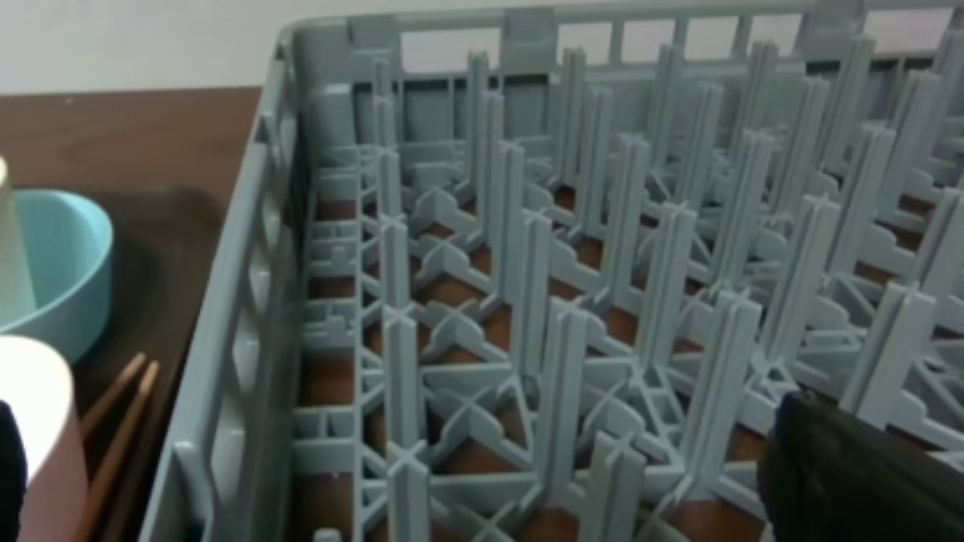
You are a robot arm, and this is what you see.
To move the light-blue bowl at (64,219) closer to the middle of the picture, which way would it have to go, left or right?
right

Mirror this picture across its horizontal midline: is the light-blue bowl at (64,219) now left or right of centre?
left

